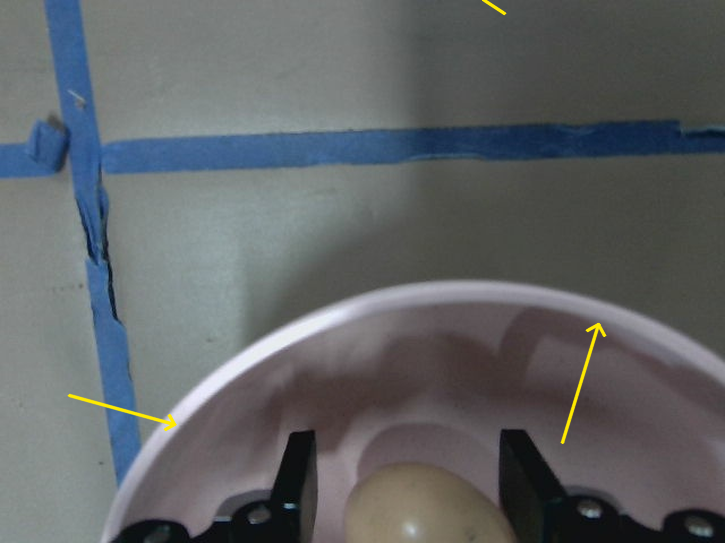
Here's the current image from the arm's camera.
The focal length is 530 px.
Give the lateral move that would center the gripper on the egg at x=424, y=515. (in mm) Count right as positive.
4

